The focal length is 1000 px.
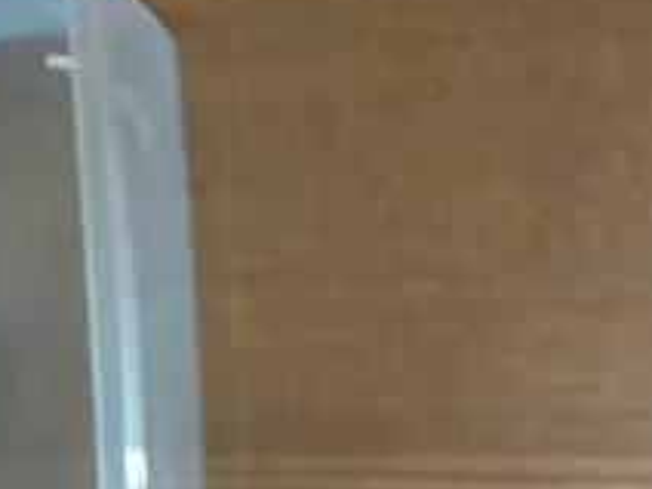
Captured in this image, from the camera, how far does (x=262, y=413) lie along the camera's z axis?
281mm

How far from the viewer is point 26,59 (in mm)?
290

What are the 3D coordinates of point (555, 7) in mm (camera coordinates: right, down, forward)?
(62, -63, 271)

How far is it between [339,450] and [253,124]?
0.094 metres

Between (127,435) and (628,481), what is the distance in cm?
14.9

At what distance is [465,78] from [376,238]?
0.163 feet

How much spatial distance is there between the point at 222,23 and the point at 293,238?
0.063 metres

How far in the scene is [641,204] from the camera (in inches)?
10.54

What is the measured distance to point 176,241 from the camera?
0.909 ft

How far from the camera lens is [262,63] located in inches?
11.07

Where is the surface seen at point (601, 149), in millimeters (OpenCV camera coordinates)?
(74, -25, 269)

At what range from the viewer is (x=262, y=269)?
28.1 centimetres

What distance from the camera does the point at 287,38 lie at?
28.0 centimetres

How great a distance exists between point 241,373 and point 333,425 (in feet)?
0.098

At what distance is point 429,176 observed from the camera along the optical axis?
27.5 cm

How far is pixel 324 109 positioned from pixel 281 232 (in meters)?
0.036

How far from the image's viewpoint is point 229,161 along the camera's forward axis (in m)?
0.282

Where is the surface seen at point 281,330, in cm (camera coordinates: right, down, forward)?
(-1.2, 2.4, 28.0)
